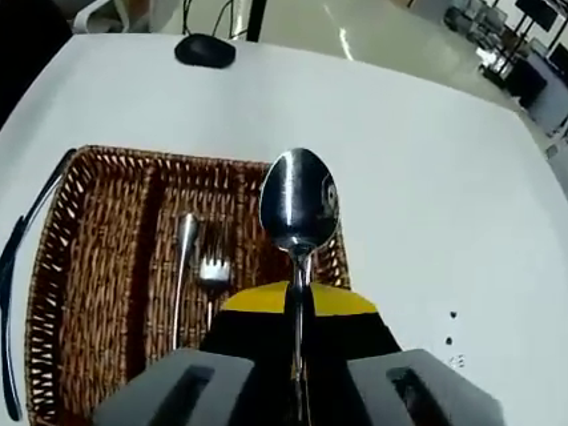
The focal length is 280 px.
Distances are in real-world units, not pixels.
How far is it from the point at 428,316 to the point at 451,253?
9.2 centimetres

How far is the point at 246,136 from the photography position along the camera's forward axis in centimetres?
32.6

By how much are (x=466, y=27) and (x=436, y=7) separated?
0.83 m

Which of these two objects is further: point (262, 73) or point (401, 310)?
point (262, 73)

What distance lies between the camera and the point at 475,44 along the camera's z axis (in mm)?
3693

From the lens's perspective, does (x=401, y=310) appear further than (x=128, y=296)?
Yes

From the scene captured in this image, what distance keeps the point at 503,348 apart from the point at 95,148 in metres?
0.51

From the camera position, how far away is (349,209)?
0.31 metres

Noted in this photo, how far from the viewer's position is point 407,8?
354.8cm

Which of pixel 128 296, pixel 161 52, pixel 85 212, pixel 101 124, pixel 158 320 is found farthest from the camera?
pixel 161 52

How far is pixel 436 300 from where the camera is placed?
0.27 meters

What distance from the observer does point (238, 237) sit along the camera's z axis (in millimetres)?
254

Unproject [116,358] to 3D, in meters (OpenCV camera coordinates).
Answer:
(-0.135, 0.127, 0.178)

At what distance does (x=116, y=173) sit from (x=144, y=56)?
24.7 centimetres

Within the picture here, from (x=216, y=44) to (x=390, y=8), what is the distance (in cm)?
444.9

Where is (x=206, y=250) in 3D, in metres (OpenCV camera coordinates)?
(-0.069, 0.036, 0.247)

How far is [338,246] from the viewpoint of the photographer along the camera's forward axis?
22.9 cm

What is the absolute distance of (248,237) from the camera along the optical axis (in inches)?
10.26

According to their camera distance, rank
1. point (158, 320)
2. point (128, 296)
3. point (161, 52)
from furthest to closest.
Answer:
point (161, 52)
point (158, 320)
point (128, 296)

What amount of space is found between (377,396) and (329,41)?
8.813ft

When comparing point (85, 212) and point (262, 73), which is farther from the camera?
point (262, 73)

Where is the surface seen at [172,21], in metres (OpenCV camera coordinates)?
(-0.948, -1.509, 1.776)

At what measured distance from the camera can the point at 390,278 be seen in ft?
0.90
